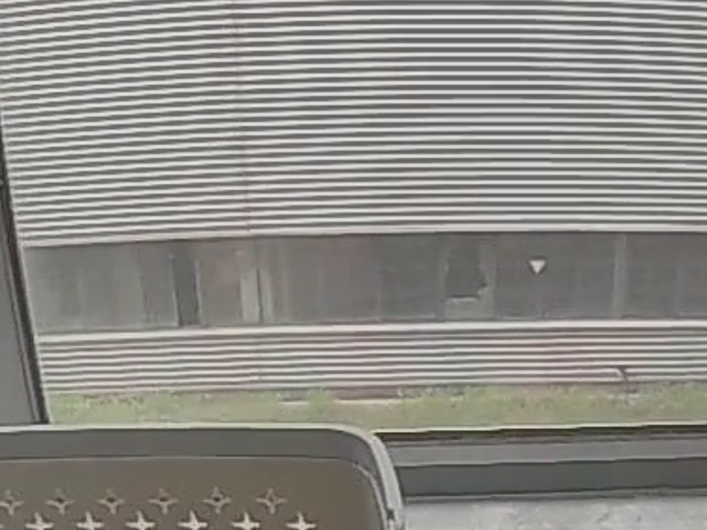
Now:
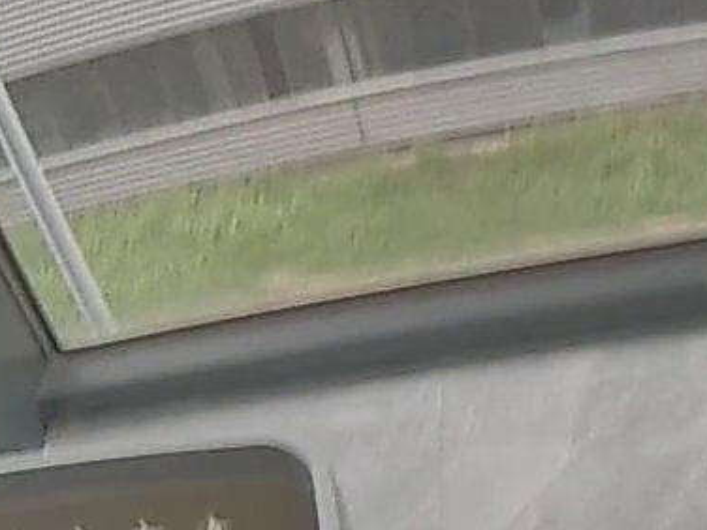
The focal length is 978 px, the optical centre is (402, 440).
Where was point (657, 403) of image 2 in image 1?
out of view
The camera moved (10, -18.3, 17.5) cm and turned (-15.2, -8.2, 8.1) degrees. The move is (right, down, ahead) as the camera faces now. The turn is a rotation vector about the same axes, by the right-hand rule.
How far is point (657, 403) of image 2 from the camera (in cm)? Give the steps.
Same point in image 1: out of view, so can't triangulate
Depth by eye ≈ 96.3 cm
